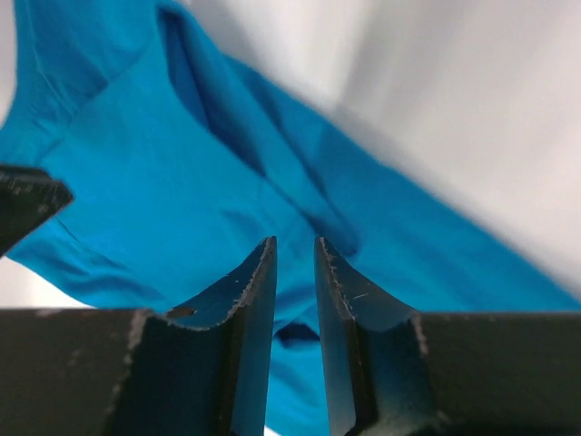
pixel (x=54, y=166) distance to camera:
25.1 centimetres
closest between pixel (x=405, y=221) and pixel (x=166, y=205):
pixel (x=405, y=221)
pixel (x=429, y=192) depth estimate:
18.2 centimetres
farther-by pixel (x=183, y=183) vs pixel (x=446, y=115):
4.5 centimetres
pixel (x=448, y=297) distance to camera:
19.2 centimetres
